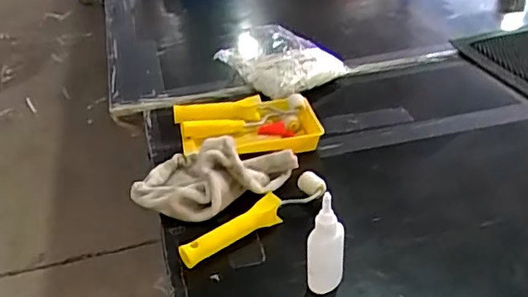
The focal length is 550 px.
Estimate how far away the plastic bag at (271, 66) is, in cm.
94.3
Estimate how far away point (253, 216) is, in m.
0.640
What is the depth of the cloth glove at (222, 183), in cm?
69.5
